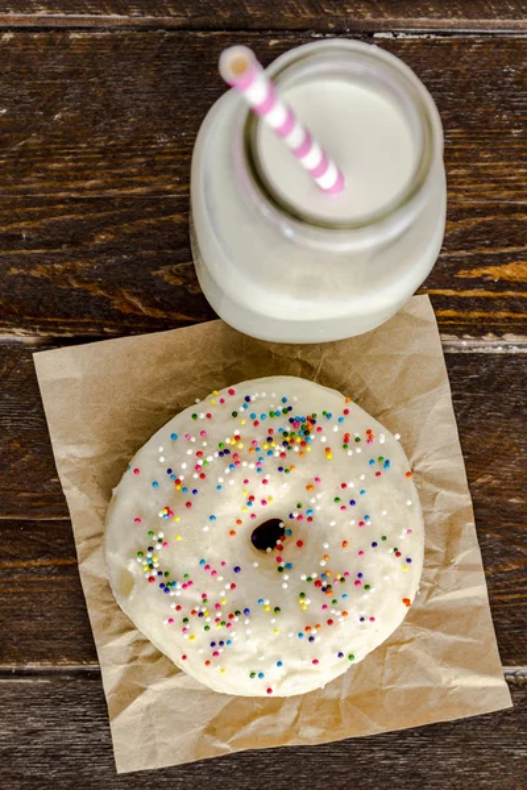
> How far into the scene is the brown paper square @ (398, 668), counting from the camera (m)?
roughly 0.427 metres
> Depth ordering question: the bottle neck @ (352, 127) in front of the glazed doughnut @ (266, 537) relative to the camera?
yes
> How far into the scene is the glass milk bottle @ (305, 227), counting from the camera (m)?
roughly 0.304 metres
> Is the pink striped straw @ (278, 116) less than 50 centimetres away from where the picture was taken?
yes
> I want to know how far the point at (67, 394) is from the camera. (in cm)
roughly 42.0 centimetres
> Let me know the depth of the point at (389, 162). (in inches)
roughly 12.2 inches
